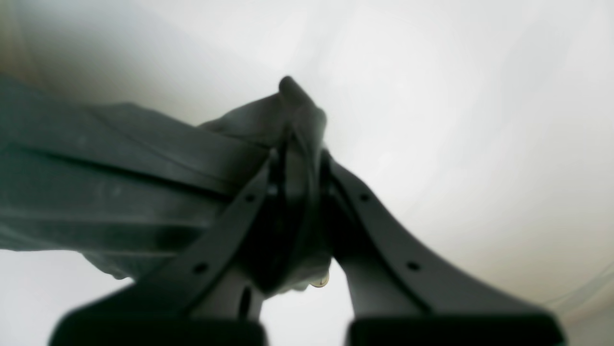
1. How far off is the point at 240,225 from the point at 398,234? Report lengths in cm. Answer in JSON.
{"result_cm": 4.2}
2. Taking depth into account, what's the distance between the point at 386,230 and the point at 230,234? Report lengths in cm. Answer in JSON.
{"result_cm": 4.1}
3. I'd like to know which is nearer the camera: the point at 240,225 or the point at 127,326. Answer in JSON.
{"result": "point at 127,326"}
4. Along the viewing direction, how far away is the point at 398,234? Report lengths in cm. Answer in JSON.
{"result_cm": 6.9}
